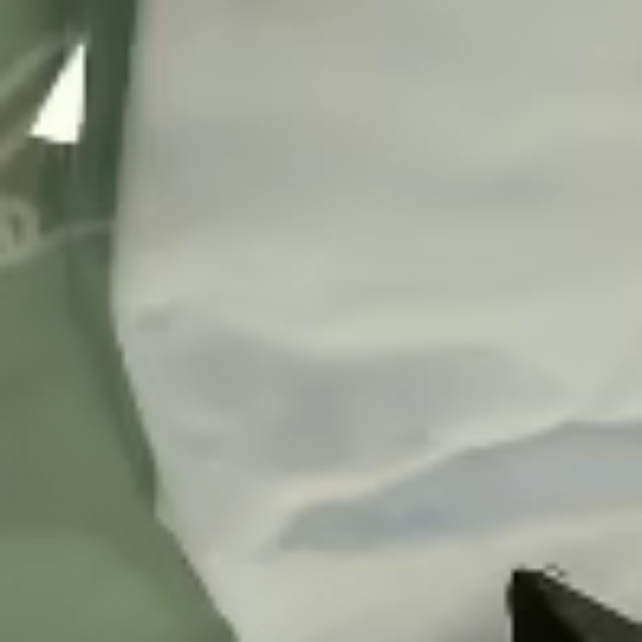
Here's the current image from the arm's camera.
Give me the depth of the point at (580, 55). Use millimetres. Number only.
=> 216
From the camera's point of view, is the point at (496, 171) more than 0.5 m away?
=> no
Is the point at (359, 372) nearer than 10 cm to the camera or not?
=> no
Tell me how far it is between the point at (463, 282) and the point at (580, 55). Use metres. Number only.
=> 0.043
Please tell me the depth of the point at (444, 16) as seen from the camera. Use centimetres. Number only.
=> 20.2
